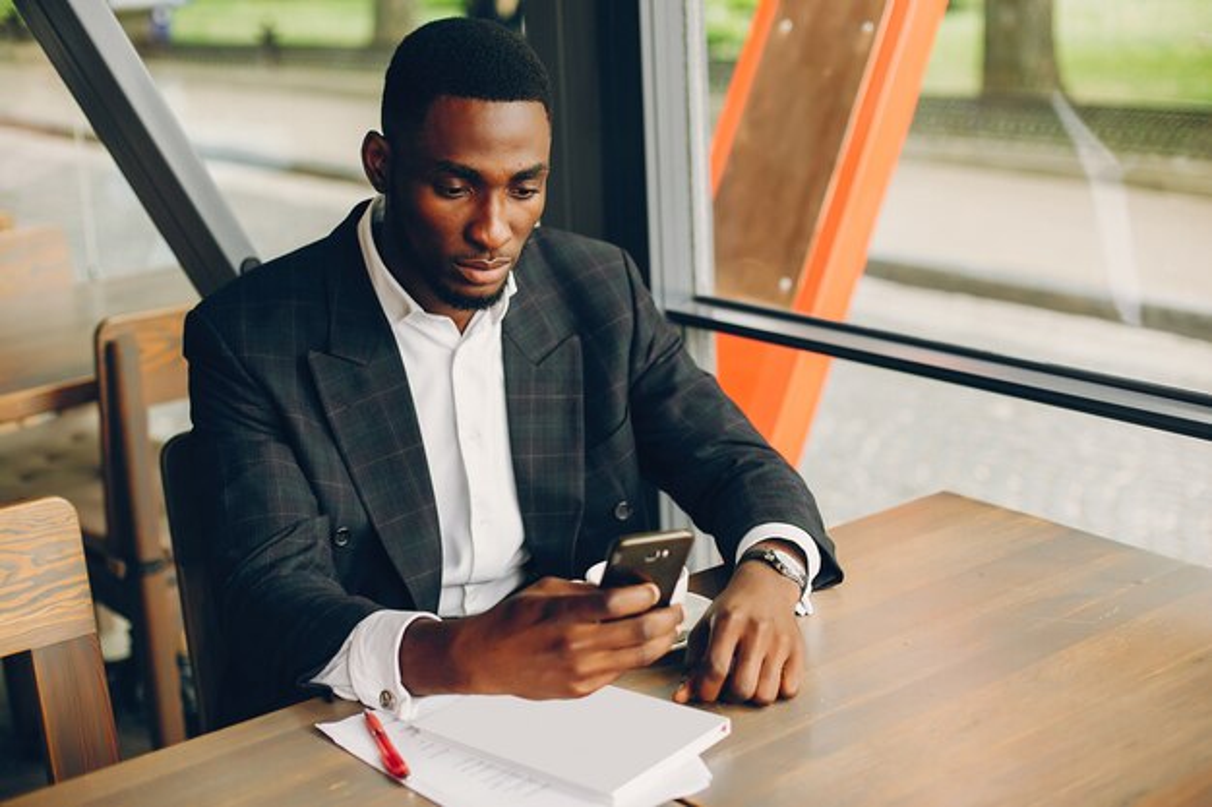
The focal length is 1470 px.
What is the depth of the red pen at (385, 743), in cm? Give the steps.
Edge pixels: (363, 712), (404, 781)
Physical span parallel to the image plane ≈ 7.3 cm
Span in the image = √((404 - 363)² + (781 - 712)²) = 80 px
Depth = focal length · physical span / span in the image = 1470 · 7.3 / 80 = 134.1 cm
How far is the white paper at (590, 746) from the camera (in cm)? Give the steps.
Edge pixels: (411, 715), (730, 730)
Physical span parallel to the image plane ≈ 29.2 cm
Span in the image = √((730 - 411)² + (730 - 715)²) = 319 px
Depth = focal length · physical span / span in the image = 1470 · 29.2 / 319 = 134.6 cm
